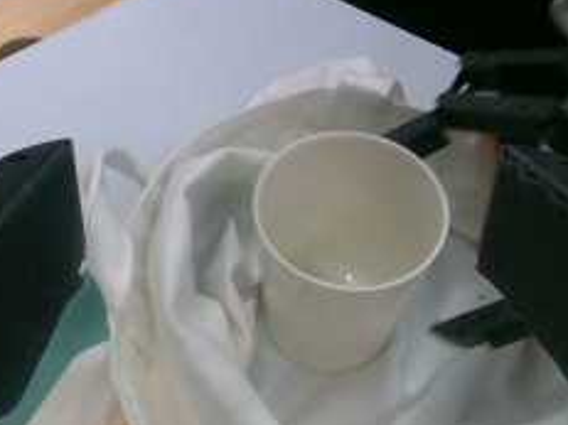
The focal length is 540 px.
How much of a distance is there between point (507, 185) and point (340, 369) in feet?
0.585

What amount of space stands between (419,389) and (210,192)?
0.468 feet

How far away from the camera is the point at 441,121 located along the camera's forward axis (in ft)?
0.824

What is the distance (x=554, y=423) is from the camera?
0.715ft

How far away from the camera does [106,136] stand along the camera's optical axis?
346 millimetres

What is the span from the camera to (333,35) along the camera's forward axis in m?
0.479

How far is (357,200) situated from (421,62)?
0.913ft

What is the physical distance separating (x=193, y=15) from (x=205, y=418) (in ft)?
1.251

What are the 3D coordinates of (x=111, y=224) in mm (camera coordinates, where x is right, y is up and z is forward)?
(-62, -4, 188)

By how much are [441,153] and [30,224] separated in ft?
0.724

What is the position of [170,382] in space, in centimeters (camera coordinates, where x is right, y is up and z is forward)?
(-3.7, -5.5, 17.0)

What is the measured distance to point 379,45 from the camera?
1.585 feet

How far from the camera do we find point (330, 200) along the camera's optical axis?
0.247 m

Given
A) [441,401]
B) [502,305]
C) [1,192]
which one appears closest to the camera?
[1,192]

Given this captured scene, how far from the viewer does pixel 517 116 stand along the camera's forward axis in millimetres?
227

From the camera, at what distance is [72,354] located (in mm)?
224

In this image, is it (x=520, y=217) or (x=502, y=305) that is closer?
(x=520, y=217)

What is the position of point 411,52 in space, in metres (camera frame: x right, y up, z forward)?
(0.113, 0.142, 0.485)

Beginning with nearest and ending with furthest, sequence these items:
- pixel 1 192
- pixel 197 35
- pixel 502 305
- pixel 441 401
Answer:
pixel 1 192 < pixel 502 305 < pixel 441 401 < pixel 197 35

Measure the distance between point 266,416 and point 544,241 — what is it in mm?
105

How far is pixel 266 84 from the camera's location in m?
0.415

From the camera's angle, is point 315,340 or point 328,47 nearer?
point 315,340

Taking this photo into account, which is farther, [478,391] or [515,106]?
[478,391]
